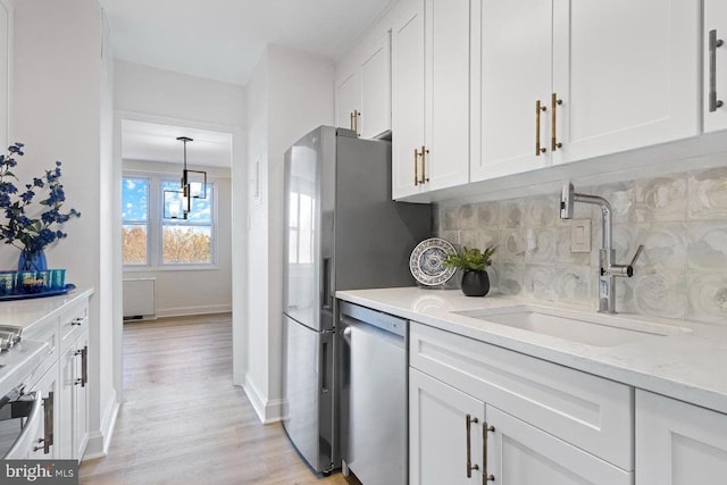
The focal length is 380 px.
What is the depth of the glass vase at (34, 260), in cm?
186.6
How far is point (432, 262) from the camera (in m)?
2.141
